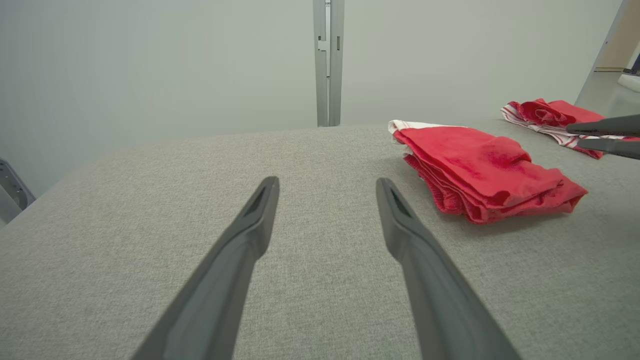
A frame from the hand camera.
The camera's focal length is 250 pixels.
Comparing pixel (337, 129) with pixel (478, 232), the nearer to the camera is pixel (478, 232).
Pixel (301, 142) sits 41.7 cm from the camera.
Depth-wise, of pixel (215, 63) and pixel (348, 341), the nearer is pixel (348, 341).
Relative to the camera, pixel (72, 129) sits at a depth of 69.5 cm.
